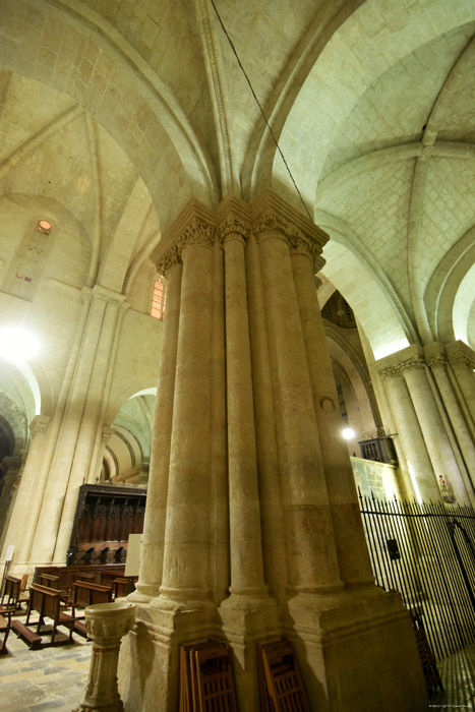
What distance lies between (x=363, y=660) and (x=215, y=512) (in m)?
1.65

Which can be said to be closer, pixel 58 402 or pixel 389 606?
pixel 389 606

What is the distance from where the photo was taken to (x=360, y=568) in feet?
11.3

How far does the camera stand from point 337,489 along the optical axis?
369cm

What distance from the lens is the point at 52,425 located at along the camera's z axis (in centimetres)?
1017

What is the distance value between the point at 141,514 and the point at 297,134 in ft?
37.1

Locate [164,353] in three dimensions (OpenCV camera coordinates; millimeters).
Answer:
(-945, -33, 4641)

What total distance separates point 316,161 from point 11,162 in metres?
10.7

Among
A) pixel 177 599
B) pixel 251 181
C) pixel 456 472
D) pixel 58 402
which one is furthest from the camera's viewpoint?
pixel 58 402

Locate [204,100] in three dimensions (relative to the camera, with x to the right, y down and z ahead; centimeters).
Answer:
(-54, -428, 602)

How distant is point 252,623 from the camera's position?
2861 mm

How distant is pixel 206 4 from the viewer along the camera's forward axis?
5.68 m

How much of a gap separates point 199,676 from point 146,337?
11627mm

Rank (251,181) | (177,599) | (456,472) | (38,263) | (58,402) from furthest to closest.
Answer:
(38,263) → (58,402) → (456,472) → (251,181) → (177,599)

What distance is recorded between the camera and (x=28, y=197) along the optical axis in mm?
12992

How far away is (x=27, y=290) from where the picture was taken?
11.8 metres

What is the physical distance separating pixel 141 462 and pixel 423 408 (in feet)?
40.6

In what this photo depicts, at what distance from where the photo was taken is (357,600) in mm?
3135

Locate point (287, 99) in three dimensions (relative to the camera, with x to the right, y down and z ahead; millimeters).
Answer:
(803, -4137, 5793)

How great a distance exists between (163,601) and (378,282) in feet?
32.8

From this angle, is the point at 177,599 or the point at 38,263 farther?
the point at 38,263

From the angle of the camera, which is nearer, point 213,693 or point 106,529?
point 213,693

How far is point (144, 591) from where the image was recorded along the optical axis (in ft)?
11.4
